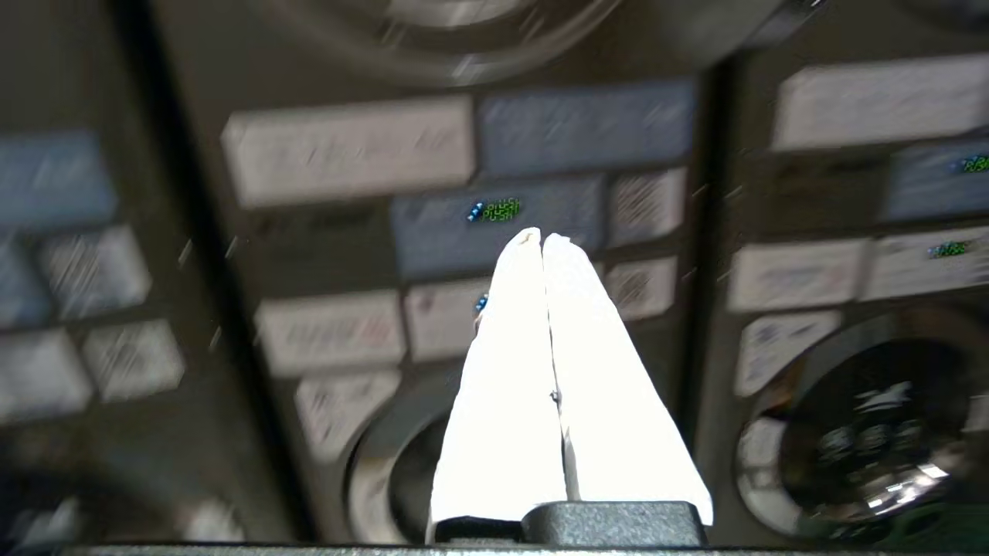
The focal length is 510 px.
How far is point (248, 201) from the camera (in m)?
0.627
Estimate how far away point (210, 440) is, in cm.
78.3
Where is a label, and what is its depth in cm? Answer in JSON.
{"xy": [310, 155], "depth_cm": 61.3}
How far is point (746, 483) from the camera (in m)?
0.971
